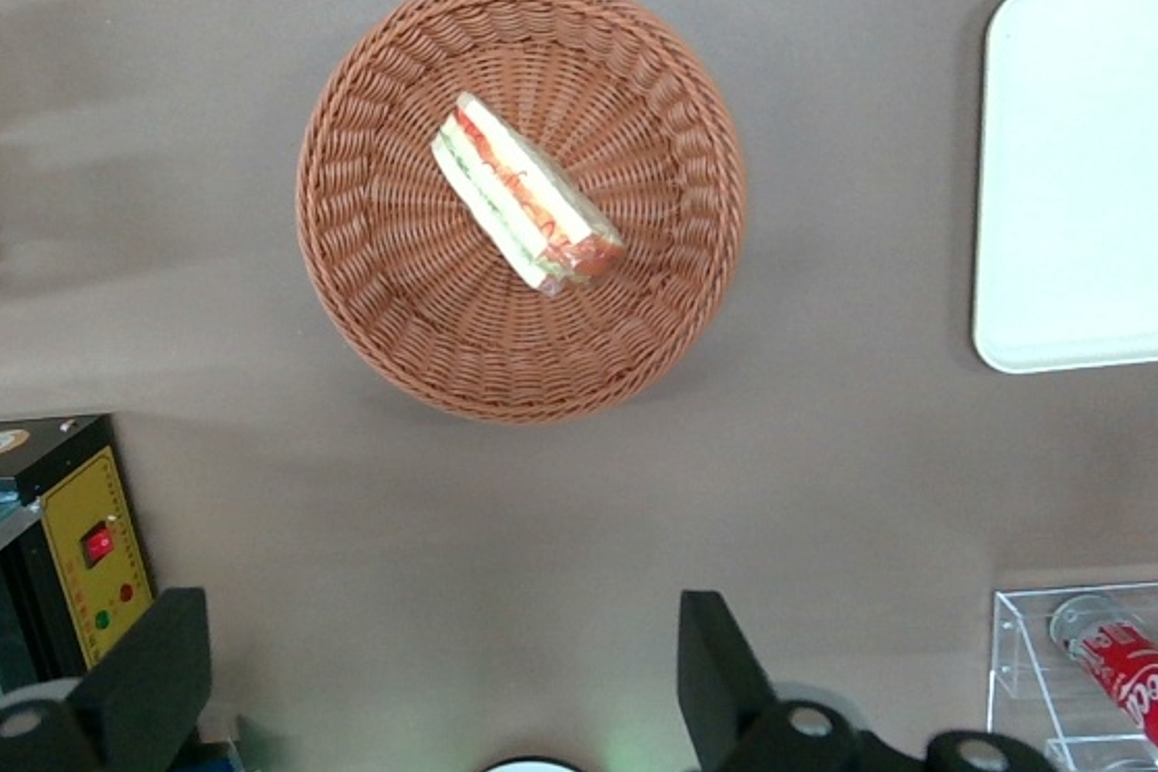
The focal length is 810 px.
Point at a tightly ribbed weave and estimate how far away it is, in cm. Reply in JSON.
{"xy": [380, 314], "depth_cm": 57.6}
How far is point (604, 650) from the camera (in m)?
0.681
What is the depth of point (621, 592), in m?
0.664
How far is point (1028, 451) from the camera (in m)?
0.606
